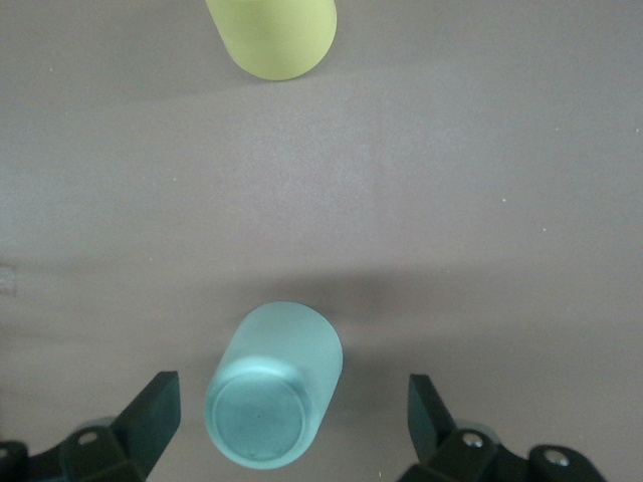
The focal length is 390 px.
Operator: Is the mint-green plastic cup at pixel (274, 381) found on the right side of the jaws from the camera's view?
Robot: no
